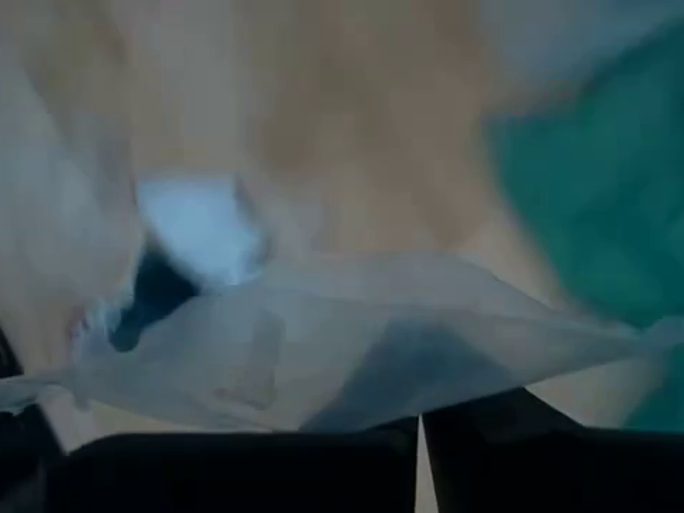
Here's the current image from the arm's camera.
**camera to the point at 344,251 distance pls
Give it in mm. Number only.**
363

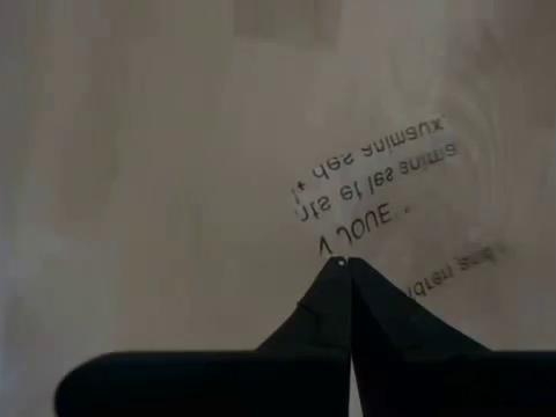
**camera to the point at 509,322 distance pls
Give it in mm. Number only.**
133

